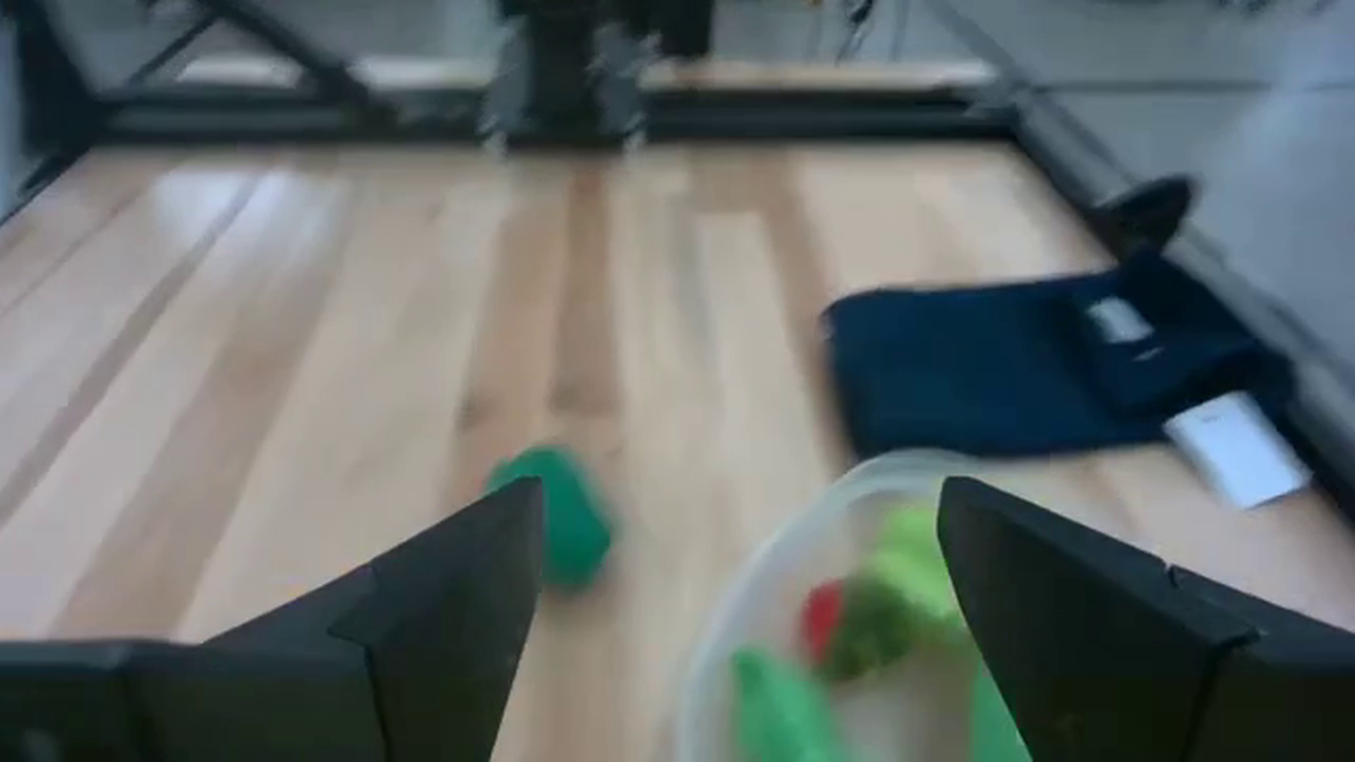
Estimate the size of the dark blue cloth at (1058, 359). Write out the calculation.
Physical span ≈ 20.0 cm
Edges: (837, 389), (1251, 334)
Apparent span = sqrt((1251 - 837)^2 + (389 - 334)^2) = 418 px
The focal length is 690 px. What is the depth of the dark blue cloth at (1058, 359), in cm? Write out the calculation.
Depth = focal length * physical span / apparent span = 690 * 20.0 / 418 = 33.0 cm
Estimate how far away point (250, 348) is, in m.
0.367
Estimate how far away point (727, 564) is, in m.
0.284
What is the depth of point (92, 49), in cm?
50.9
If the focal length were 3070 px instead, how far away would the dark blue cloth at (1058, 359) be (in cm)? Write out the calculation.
Depth = focal length * physical span / apparent span = 3070 * 20.0 / 418 = 146.9 cm
